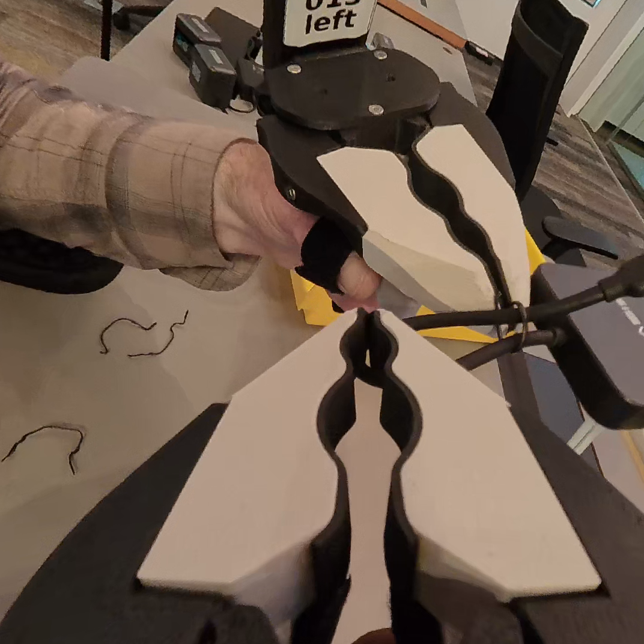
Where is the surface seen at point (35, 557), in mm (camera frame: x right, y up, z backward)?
(-164, -139, -289)

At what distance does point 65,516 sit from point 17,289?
19.2 cm

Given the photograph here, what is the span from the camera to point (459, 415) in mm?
89

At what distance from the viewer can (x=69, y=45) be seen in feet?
6.98

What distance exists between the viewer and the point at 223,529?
70 millimetres

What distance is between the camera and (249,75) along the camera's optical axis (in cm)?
88.5

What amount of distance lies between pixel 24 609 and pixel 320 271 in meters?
0.15

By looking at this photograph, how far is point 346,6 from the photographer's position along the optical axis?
0.675 feet

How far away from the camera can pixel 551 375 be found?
0.59 meters

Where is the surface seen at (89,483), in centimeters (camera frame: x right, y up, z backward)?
(-14.9, -10.9, -32.7)

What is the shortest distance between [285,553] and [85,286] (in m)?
0.41

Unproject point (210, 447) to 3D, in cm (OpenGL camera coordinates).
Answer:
(-1.9, -2.3, -8.6)

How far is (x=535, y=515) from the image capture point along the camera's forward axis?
68 millimetres

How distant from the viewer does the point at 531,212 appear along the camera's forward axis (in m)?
1.57

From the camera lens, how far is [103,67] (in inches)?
26.61

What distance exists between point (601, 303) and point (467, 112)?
0.11m
